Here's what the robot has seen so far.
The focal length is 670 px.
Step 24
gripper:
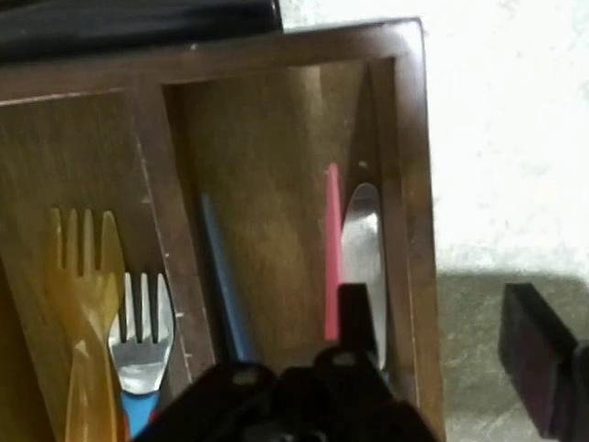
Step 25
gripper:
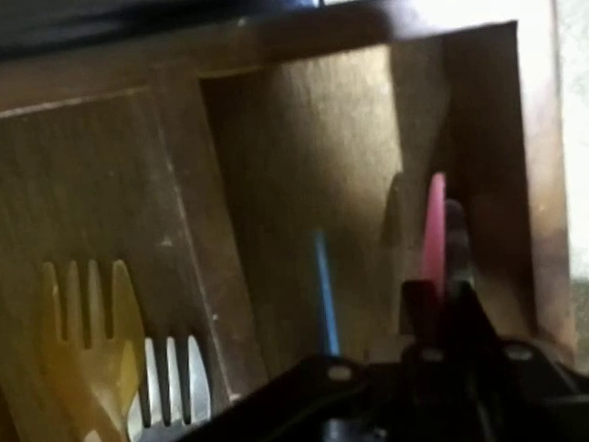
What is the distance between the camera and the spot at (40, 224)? 17.1 centimetres.
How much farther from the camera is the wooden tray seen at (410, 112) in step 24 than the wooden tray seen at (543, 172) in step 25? 4.6 centimetres.
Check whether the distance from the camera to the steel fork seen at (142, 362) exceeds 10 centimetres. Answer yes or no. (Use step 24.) Yes.
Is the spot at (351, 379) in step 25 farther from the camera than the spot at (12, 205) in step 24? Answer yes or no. No.
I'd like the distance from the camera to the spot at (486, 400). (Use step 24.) 102.3 centimetres.
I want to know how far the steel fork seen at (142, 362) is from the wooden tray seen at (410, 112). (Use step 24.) 13.5 centimetres.
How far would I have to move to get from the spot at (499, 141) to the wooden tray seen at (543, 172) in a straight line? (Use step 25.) 1.4 centimetres.
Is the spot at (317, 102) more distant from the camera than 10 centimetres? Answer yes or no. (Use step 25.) Yes.
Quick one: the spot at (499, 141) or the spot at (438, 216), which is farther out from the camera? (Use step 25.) The spot at (438, 216).
